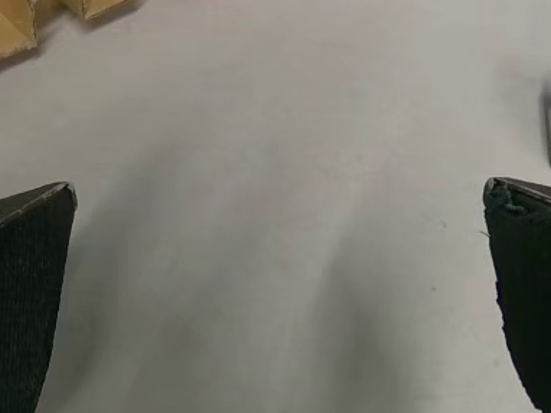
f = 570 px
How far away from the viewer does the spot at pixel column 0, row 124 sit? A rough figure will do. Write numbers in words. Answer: seventeen centimetres
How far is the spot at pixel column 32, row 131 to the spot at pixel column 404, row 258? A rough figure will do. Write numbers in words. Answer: twelve centimetres
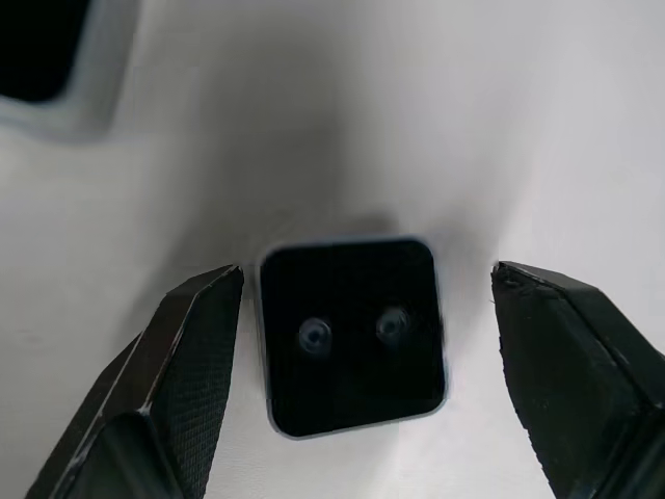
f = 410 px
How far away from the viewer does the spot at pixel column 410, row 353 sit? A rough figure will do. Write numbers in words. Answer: nine centimetres
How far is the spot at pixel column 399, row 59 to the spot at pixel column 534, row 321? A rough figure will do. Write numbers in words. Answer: nine centimetres
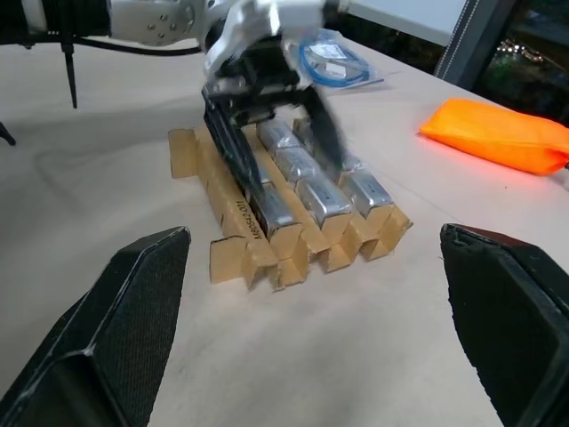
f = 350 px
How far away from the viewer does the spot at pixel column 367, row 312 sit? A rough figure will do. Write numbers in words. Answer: twenty-seven centimetres
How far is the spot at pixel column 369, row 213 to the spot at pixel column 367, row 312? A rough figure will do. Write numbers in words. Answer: eight centimetres
